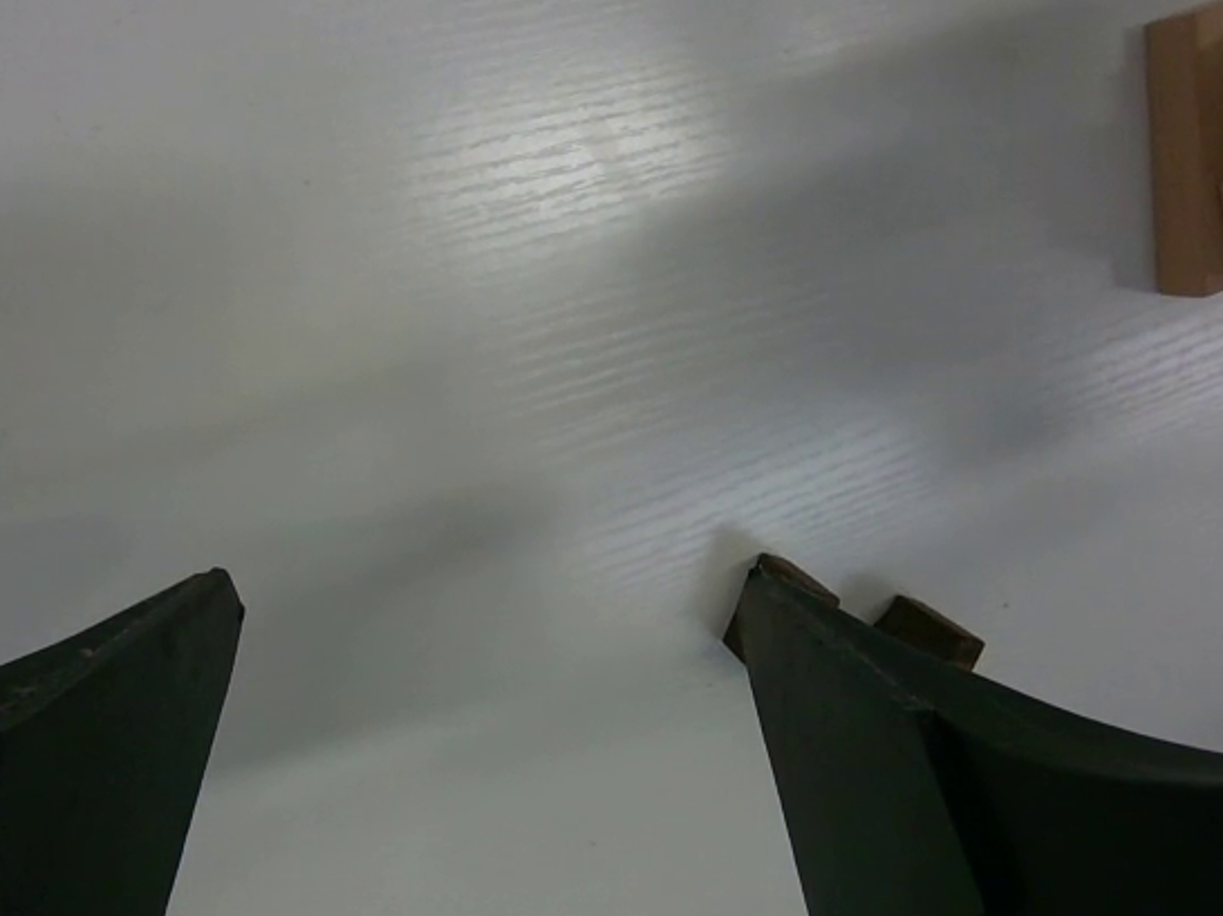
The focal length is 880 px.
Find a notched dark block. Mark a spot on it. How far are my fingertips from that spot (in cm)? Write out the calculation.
Where the fingertips would meet: at (483, 594), depth ~ 14.9 cm
Notched dark block: at (910, 619), depth ~ 25.6 cm
Ahead = object depth - fingertip depth = 25.6 - 14.9 = 10.7 cm
Right of the fingertips ~ 12.0 cm
Down from the fingertips ~ 2.1 cm
Distance = sqrt(ahead**2 + right**2 + down**2) = sqrt(10.7**2 + 12.0**2 + 2.1**2) = 16.2 cm
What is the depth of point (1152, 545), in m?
0.279
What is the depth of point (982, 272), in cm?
23.9
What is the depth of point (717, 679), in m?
0.257
